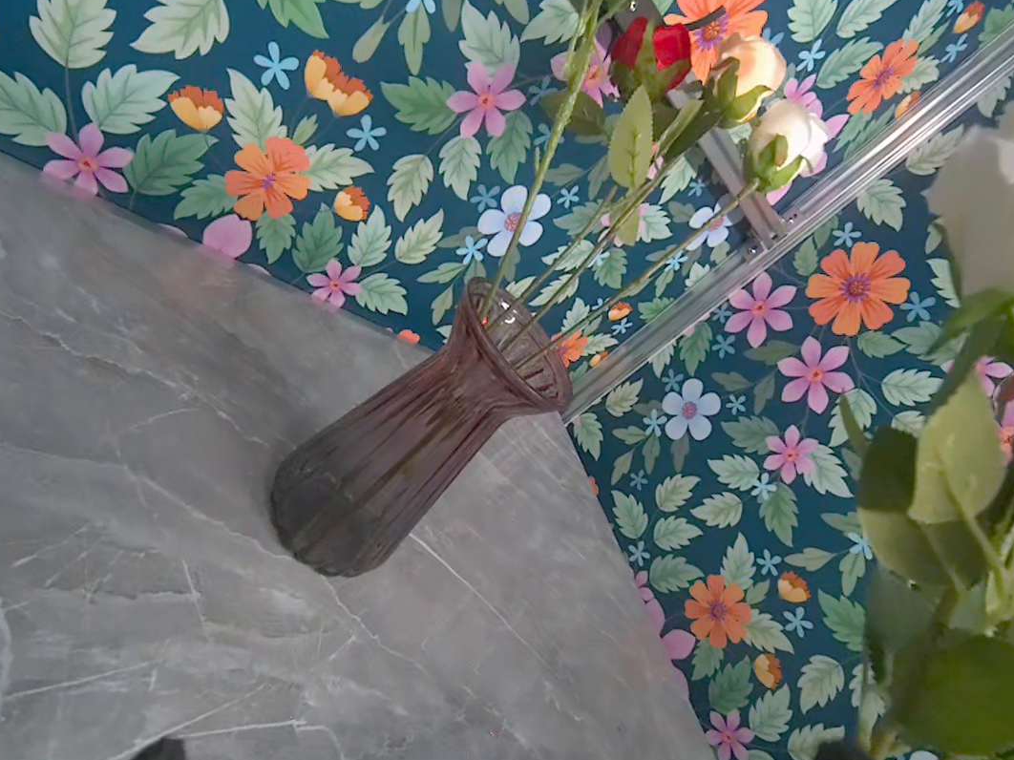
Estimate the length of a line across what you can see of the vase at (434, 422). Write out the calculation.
Actual size ≈ 23.0 cm
Edges: (294, 556), (538, 324)
Size in pixels = sqrt((538 - 294)^2 + (556 - 324)^2) = 337 px
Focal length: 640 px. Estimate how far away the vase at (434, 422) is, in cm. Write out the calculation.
Depth = focal length * actual size / size in pixels = 640 * 23.0 / 337 = 43.7 cm
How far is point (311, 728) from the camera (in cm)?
39.5
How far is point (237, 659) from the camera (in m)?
0.383
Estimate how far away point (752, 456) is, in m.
0.910
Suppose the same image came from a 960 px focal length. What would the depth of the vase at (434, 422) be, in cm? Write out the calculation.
Depth = focal length * actual size / size in pixels = 960 * 23.0 / 337 = 65.5 cm
